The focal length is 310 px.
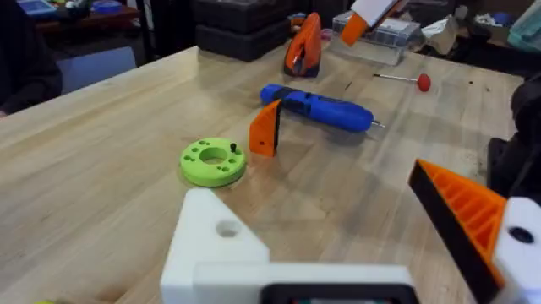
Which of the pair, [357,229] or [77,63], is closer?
[357,229]

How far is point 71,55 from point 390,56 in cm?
131.6

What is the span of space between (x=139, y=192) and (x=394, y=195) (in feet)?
1.088

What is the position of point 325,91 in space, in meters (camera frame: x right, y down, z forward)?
(0.120, -0.134, 0.648)

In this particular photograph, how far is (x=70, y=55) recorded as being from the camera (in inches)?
53.10

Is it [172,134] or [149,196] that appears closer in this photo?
[149,196]

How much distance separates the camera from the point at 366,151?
0.485m

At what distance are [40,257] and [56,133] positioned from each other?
238mm

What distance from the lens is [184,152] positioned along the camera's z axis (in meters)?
0.425

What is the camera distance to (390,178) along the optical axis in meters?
0.437

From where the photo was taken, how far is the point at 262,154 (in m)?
0.463

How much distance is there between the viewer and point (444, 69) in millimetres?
784

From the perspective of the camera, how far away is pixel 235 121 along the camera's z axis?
53.4 cm

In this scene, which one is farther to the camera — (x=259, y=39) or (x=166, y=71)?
(x=259, y=39)

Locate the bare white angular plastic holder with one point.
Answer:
(211, 241)

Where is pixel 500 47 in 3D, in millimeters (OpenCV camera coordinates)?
(1120, -517, 1480)

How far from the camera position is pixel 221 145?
1.447 feet

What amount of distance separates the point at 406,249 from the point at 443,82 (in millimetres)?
533
